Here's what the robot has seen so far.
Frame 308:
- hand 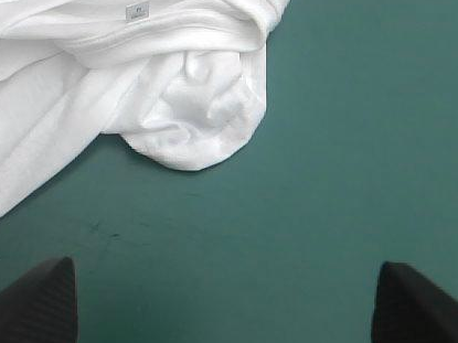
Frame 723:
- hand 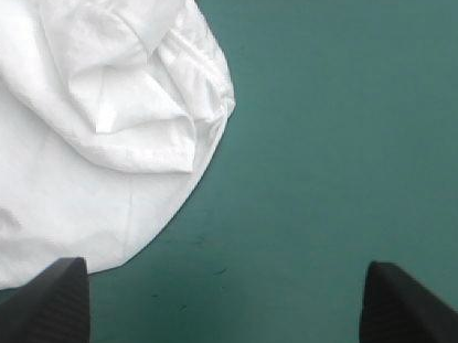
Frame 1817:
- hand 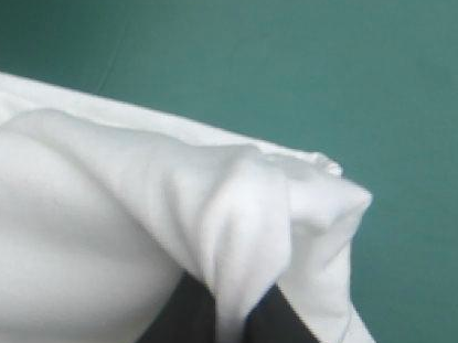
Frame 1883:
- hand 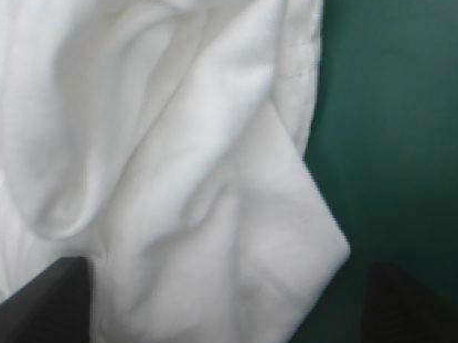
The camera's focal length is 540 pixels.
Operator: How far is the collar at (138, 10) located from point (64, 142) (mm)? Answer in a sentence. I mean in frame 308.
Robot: I get 99 mm.
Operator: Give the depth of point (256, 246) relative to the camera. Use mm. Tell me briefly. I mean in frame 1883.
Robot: Looks like 133 mm.
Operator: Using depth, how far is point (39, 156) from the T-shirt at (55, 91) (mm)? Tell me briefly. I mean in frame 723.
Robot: About 42 mm.
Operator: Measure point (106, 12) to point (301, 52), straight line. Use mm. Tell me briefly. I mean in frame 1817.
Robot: approx 71 mm
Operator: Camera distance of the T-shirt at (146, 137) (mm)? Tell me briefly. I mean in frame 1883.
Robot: Looks like 124 mm.
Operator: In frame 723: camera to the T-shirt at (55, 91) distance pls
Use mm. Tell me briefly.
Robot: Close to 342 mm.
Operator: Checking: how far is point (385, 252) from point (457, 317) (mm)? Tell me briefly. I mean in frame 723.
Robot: Around 273 mm, point to point.
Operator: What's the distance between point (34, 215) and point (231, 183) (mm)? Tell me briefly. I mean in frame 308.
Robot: Somewhere around 127 mm.
